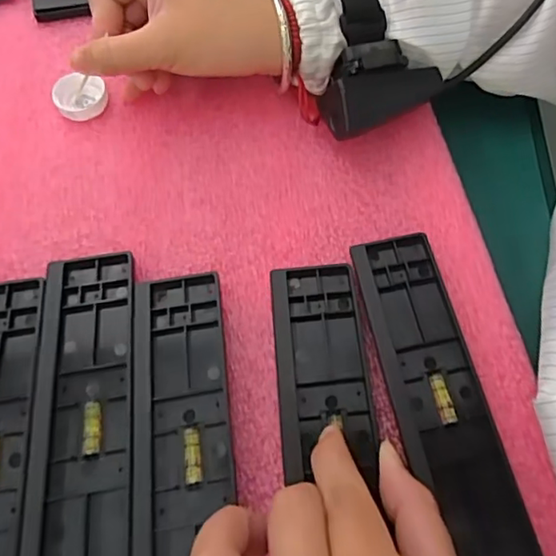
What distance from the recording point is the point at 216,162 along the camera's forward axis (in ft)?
1.08

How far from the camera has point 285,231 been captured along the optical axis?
1.026 ft

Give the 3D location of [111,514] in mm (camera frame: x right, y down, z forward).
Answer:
(-67, 90, 269)

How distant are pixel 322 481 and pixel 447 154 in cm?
19.6

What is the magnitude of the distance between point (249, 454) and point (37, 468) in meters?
0.09

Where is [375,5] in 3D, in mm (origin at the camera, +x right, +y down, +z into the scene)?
(58, -161, 298)

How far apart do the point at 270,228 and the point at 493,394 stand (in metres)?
0.14

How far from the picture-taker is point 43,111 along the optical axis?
1.120ft

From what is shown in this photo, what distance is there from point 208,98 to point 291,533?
9.48 inches

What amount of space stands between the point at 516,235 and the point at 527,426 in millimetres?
103

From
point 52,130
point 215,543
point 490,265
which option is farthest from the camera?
point 52,130

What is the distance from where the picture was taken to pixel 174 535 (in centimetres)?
26.6

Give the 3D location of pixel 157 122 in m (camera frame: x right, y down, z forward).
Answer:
(-0.075, -0.100, 0.339)

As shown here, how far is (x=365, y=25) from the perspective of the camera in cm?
29.7

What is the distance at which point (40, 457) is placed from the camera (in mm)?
275

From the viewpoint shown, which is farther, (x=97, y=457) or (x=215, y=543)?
(x=97, y=457)

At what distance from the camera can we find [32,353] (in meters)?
0.29

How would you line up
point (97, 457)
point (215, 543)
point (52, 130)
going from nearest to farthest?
point (215, 543), point (97, 457), point (52, 130)

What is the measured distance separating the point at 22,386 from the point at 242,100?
7.66 inches

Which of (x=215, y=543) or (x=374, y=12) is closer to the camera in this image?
(x=215, y=543)

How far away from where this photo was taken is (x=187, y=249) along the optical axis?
1.021ft

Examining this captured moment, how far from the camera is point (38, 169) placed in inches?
12.94

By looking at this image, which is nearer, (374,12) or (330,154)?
(374,12)
